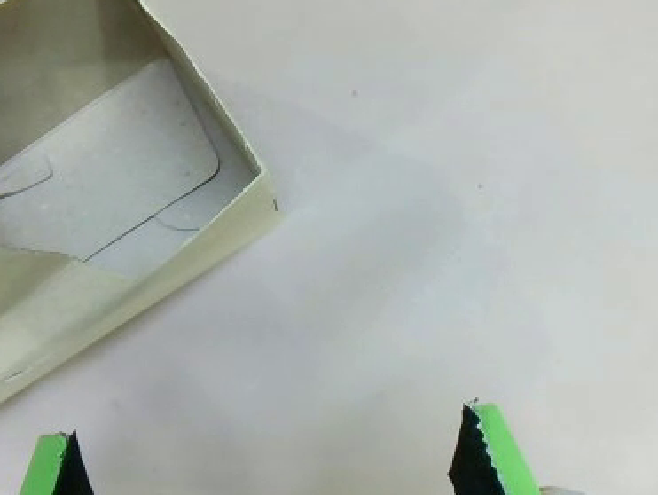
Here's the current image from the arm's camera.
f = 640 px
<question>Range to the carrier at pixel (x=77, y=181) (inches)? Roughly is fine. Return JSON.</question>
<answer>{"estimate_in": 10}</answer>
<question>Which is farther from the spot the photo was taken from, the tabletop at pixel (x=518, y=110) or the spot at (x=128, y=29)? Return JSON.</question>
<answer>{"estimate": "tabletop at pixel (x=518, y=110)"}</answer>
<question>For this image, determine the depth of the spot at (x=220, y=414). Answer in inches. Roughly is fine. Return JSON.</question>
<answer>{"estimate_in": 9}</answer>
<question>Estimate the camera's range to the spot at (x=399, y=353). Answer in inches. Roughly is fine. Return JSON.</question>
<answer>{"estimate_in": 9}</answer>
<question>I want to know how far the spot at (x=650, y=277) is from the camera. Answer in inches. Roughly is fine. Return JSON.</question>
<answer>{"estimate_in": 9}</answer>
<question>Need depth of the spot at (x=158, y=426) from the camera. Answer in inches. Roughly is fine. Return JSON.</question>
<answer>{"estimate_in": 9}</answer>
<question>How far from the camera would you say the spot at (x=352, y=66) is (inches)? Roughly is fine. Return JSON.</question>
<answer>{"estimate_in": 10}</answer>
